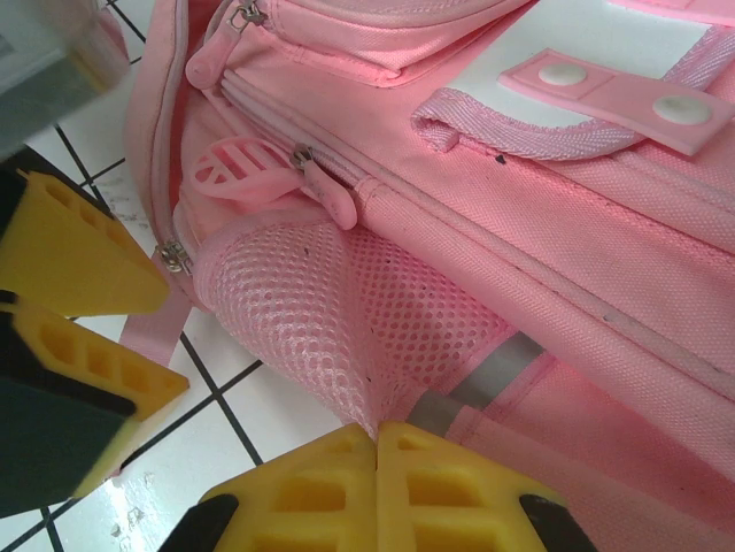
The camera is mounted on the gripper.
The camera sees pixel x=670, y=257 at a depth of 4.2 in.
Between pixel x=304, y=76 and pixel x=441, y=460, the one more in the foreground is pixel x=441, y=460.
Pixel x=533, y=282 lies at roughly 4.5 in from the camera.
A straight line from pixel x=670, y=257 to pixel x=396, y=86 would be 4.1 in long.
